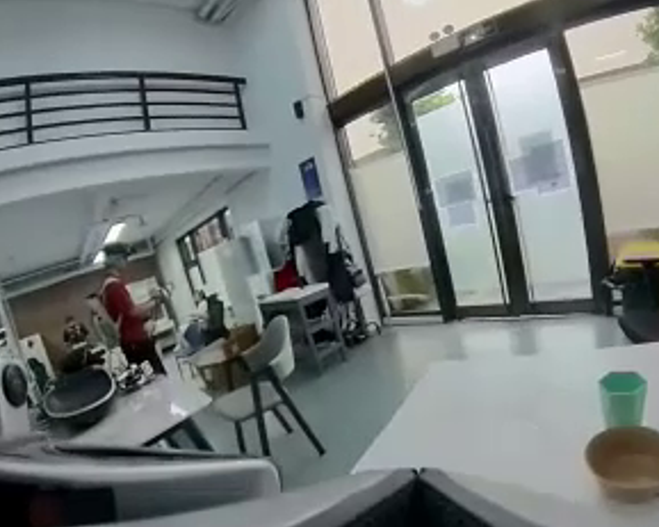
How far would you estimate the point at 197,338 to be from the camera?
5.547 metres

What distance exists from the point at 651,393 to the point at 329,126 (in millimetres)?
4117

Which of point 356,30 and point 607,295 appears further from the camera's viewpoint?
point 356,30

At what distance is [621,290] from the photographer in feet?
6.307

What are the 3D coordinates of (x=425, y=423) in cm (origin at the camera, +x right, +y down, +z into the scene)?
(17.3, 30.6, 59.4)

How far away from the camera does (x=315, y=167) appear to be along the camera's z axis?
4005 mm

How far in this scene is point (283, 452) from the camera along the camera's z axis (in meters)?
1.997

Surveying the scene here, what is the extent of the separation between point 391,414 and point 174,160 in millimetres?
3461

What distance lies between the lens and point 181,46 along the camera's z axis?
13.612 feet

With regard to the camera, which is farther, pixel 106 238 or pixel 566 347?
pixel 106 238

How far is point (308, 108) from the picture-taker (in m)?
3.907

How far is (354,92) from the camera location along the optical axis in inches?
147.26

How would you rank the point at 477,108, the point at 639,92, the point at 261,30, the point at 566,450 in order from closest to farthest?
the point at 566,450, the point at 639,92, the point at 477,108, the point at 261,30

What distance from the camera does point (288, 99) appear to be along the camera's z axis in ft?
13.518

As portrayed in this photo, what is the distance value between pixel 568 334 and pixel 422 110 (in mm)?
2531

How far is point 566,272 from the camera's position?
8.272ft

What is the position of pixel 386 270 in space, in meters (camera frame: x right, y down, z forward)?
(0.659, 0.075, 4.017)

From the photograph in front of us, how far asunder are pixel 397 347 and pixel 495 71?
2733 millimetres

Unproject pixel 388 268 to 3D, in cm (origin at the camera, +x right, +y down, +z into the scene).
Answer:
(68.0, 4.7, 397.9)

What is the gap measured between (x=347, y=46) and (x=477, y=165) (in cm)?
215.1

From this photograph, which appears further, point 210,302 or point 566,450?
point 210,302

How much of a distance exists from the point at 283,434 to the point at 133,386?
109.3 centimetres

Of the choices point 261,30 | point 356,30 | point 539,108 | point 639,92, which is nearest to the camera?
point 639,92
